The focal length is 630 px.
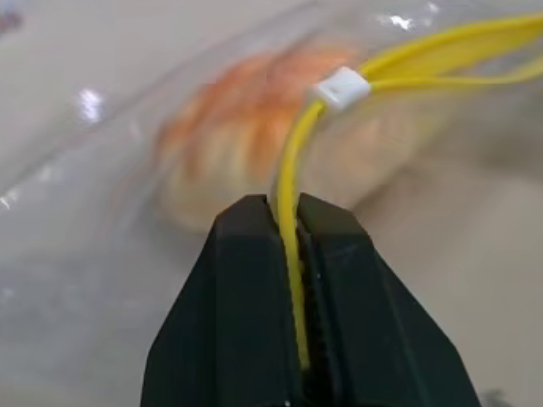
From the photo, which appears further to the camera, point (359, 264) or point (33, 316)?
point (33, 316)

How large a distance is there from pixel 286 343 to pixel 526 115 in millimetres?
194

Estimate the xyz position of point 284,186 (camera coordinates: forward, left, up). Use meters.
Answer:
(0.089, -0.002, 0.002)

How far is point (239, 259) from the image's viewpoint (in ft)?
0.24

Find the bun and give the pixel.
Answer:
[248,120]

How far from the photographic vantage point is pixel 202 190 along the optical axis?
0.598 ft

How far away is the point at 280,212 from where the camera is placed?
86mm

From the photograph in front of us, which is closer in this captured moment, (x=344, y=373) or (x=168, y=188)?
(x=344, y=373)

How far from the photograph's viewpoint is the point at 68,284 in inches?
8.20

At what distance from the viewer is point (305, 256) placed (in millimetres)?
79

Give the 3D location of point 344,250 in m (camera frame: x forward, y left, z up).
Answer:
(0.077, -0.009, -0.006)

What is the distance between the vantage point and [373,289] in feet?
0.24

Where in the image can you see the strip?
[286,177]

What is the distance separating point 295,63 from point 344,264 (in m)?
0.14

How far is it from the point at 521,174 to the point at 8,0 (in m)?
0.38

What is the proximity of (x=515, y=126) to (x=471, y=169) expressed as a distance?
27 millimetres

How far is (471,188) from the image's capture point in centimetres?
20.9

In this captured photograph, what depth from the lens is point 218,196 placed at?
17.9cm

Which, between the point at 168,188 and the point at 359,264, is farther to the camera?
the point at 168,188
